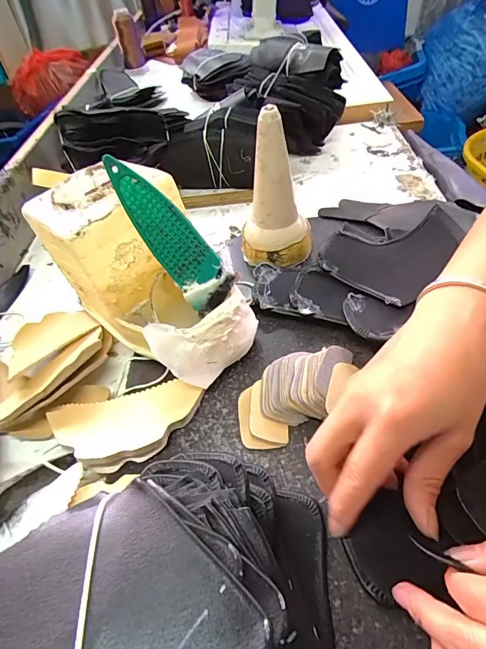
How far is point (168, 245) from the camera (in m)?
0.297
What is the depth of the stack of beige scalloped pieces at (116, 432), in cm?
29.8
